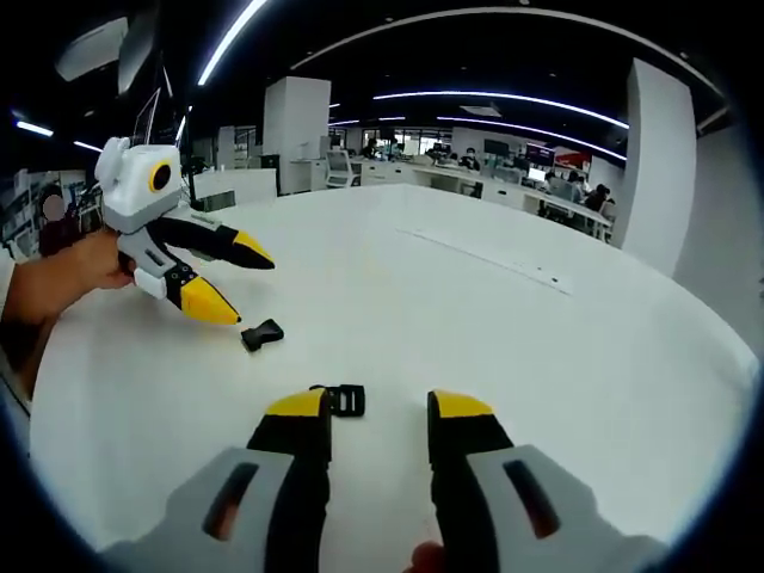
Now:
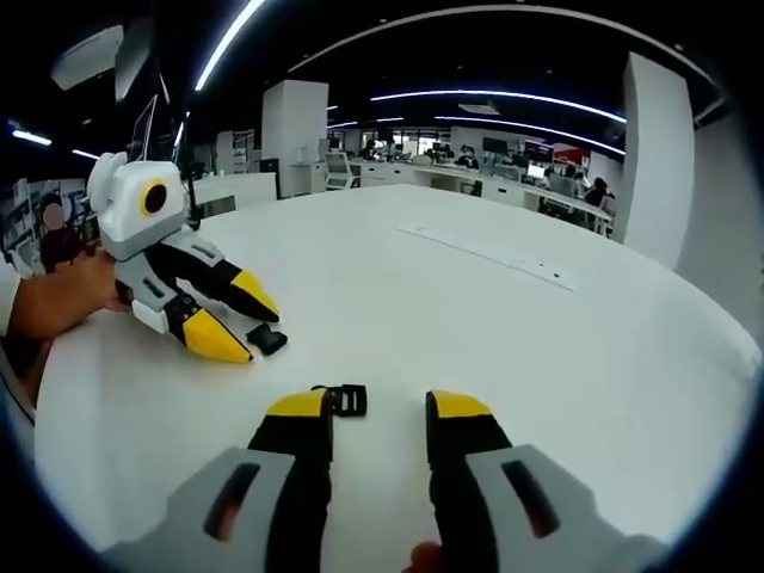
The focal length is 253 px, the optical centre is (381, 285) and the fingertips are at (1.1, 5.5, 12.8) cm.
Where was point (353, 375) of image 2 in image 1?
[350, 375]
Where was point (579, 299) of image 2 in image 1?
[577, 303]
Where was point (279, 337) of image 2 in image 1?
[275, 330]
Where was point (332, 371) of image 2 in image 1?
[329, 370]
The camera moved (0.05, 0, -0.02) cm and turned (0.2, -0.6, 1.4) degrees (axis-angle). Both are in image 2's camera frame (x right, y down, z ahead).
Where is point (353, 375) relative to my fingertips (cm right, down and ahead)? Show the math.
Match in image 1: (350, 375)
Lens distortion: small
Corrected for the turn = (350, 375) rotated by (-0.2, 0.6, -1.4) degrees = (355, 377)
Parallax in x = 355 - 353 = 2 px, too small to triangulate
Depth by eye ≈ 15.0 cm
Right of the camera ≈ -1.8 cm
Down from the camera ≈ 5.6 cm
Offset = (right, down, depth) - fingertips = (-1.8, 5.6, 15.0) - (1.1, 5.5, 12.8) = (-2.9, 0.1, 2.2) cm
Would closing now pinch that exact spot? no
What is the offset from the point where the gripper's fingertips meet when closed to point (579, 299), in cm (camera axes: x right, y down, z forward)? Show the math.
Match in image 1: (577, 303)
Lens distortion: too large to triangulate
Depth by eye ≈ 23.4 cm
Right of the camera ≈ 23.7 cm
Down from the camera ≈ 1.6 cm
Offset = (right, down, depth) - fingertips = (23.7, 1.6, 23.4) - (1.1, 5.5, 12.8) = (22.6, -3.9, 10.6) cm
Would closing now pinch that exact spot? no
